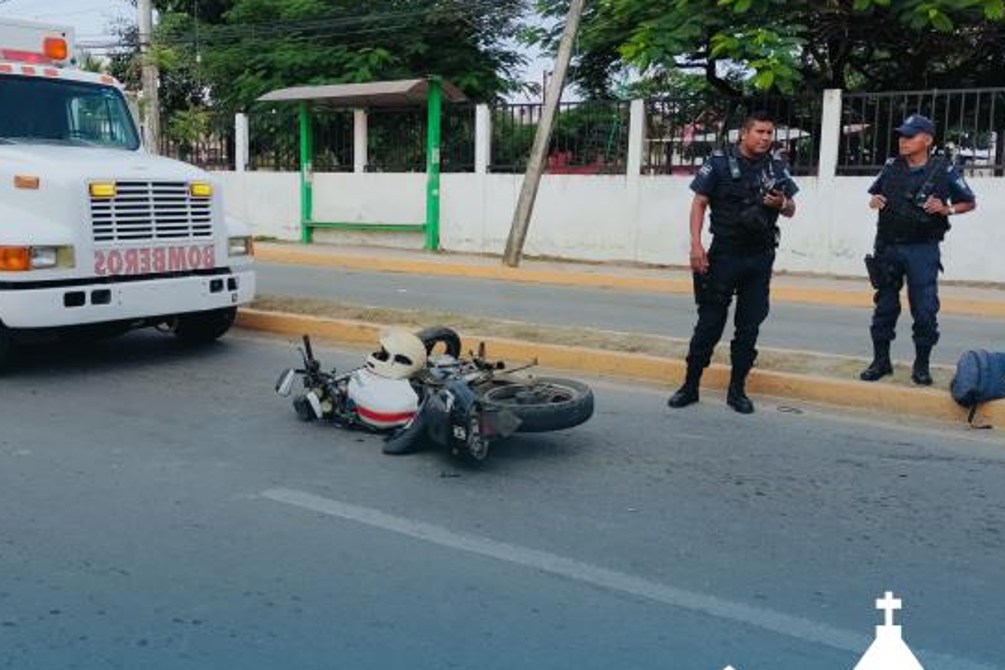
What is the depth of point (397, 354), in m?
5.988
